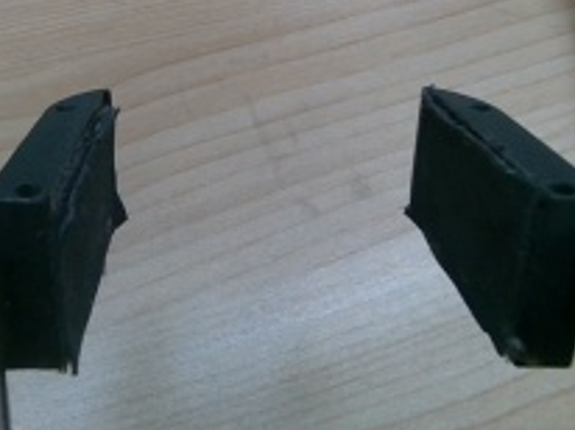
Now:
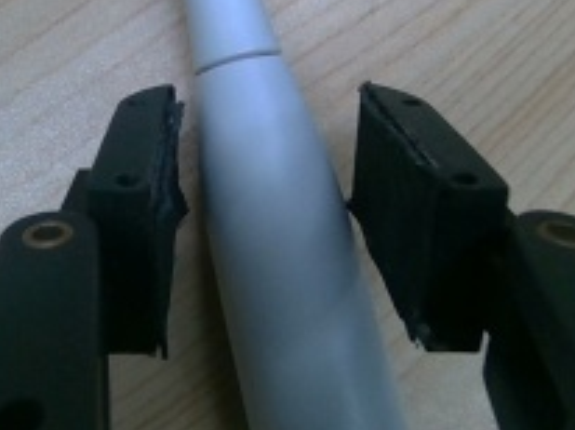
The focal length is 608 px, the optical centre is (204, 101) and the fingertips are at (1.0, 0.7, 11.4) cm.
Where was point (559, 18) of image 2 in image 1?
out of view
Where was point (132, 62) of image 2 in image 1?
[560, 78]
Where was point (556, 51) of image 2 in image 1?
out of view
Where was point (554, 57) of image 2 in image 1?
out of view
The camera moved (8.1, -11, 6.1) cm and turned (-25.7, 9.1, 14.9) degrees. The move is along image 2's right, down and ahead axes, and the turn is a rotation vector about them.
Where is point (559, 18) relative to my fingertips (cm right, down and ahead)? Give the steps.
Match in image 1: out of view, so can't triangulate
Depth by eye ~ 12.6 cm
Right of the camera = (x - centre x) * depth / focal length = (559 - 204) * 12.6 / 608 = 7.4 cm
Down from the camera = (y - centre y) * depth / focal length = (18 - 101) * 12.6 / 608 = -1.7 cm
Offset = (right, down, depth) - fingertips = (7.4, -1.7, 12.6) - (1.0, 0.7, 11.4) = (6.4, -2.4, 1.2) cm
Between the fingers? no
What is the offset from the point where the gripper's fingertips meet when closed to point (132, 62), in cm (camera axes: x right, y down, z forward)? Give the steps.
Match in image 1: (560, 78)
Lens distortion: small
Without the rotation = (560, 78) rotated by (25.7, -9.1, -14.9) degrees = (429, -295)
Parallax in y = -295 - 62 = -357 px
Pixels from centre = -295 - 101 = -396 px
Depth = (focal length * move down - pixels from centre * move ahead) / parallax = (608 * (-11) - (-396) * 6.1) / (-357) = (-6688 - (-2415.6)) / (-357) = -4272.4 / (-357) = 12.0 cm
Right of the camera = (x - centre x) * depth / focal length = (132 - 204) * 12.0 / 608 = -1.4 cm
Down from the camera = (y - centre y) * depth / focal length = (62 - 101) * 12.0 / 608 = -0.8 cm
Offset = (right, down, depth) - fingertips = (-1.4, -0.8, 12.0) - (1.0, 0.7, 11.4) = (-2.4, -1.5, 0.6) cm
Between the fingers? maybe
